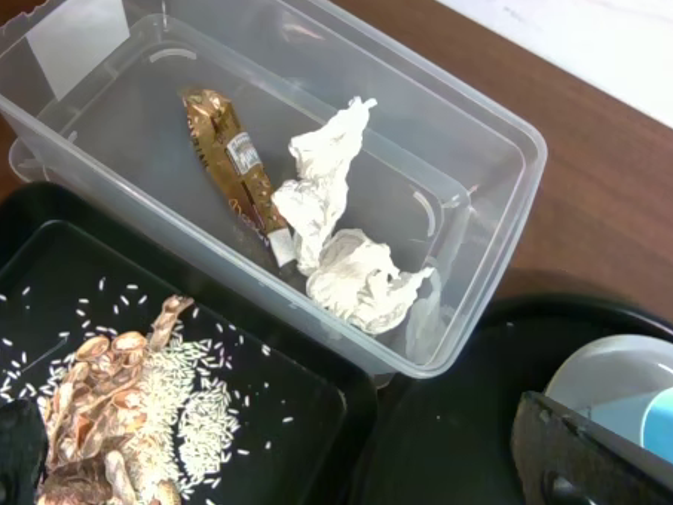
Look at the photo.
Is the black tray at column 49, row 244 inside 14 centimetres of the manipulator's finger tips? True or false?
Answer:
false
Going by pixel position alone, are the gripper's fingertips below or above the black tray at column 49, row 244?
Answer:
below
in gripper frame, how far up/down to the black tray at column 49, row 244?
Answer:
down by 7.2 centimetres
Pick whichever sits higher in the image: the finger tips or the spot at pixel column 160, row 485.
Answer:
the finger tips
